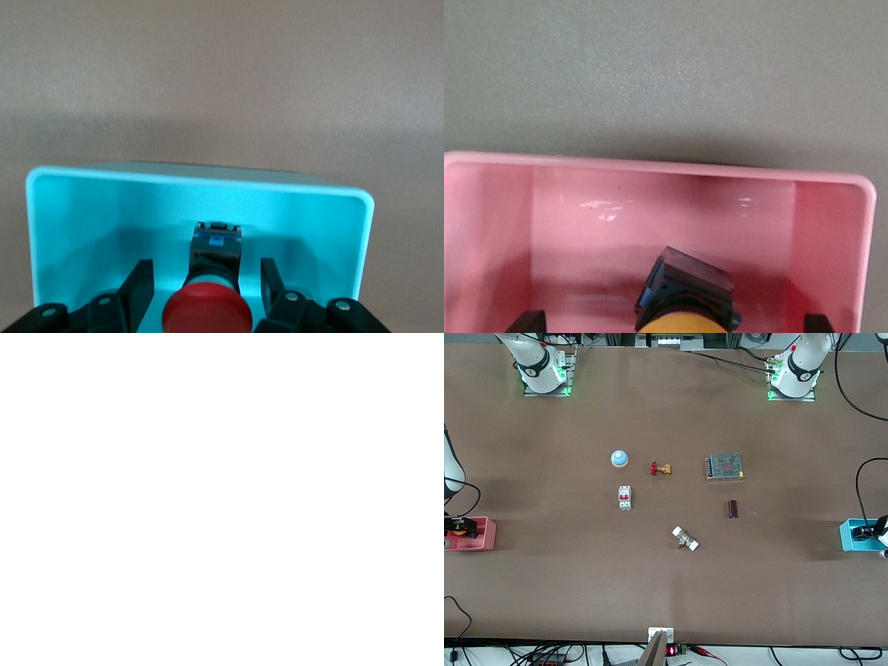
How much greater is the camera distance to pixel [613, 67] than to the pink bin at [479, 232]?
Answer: About 0.040m.
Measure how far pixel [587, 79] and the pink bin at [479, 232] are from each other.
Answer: About 0.084m.
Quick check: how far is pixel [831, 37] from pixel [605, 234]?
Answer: About 0.146m.
